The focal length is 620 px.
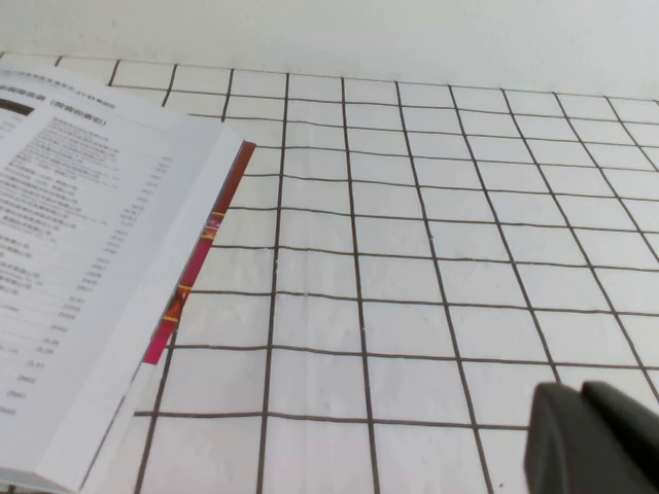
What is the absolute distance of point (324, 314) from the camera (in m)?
0.335

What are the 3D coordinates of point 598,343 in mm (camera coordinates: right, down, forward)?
(147, 45, 341)

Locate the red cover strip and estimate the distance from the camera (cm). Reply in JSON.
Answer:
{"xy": [201, 258], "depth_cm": 35.8}

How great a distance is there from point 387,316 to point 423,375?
0.042m

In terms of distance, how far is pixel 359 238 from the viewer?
1.275 ft

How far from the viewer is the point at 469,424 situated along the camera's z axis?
11.49 inches

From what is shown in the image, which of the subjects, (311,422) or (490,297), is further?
(490,297)

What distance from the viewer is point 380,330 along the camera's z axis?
33.0 centimetres

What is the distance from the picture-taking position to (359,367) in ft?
1.016

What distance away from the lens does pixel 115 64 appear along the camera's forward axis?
0.531 metres

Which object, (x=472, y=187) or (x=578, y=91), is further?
(x=578, y=91)

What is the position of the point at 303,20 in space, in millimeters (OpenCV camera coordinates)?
(-20, -200, 522)

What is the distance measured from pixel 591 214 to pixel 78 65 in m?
0.420

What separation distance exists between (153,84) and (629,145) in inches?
15.43

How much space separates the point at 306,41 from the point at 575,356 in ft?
1.133

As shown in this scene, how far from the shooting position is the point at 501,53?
548mm

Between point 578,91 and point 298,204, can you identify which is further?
point 578,91

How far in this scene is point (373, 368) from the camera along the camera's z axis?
311mm
